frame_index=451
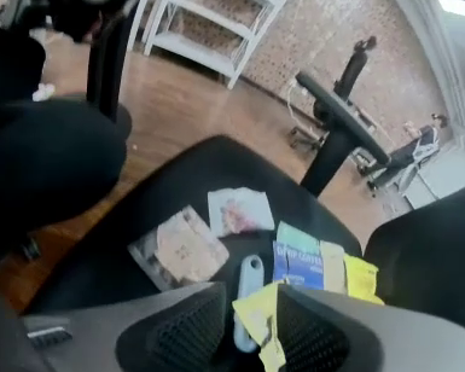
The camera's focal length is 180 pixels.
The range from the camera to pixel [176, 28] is 1.77 metres.
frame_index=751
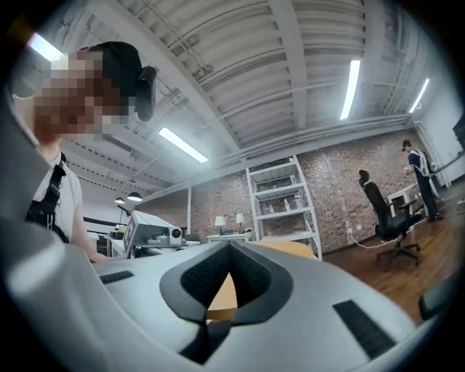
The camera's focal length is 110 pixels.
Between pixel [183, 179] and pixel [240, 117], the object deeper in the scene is pixel [183, 179].
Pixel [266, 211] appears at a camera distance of 2.28 metres.
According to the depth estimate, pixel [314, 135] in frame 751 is 1.99 metres from the camera.
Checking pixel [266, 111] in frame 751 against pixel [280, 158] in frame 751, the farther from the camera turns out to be pixel [280, 158] in frame 751.
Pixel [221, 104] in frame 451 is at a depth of 1.53 metres.
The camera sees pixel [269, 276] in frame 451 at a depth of 0.22 metres.
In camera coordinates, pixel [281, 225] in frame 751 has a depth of 2.07 metres.
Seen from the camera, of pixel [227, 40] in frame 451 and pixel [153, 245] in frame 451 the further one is pixel [227, 40] in frame 451.
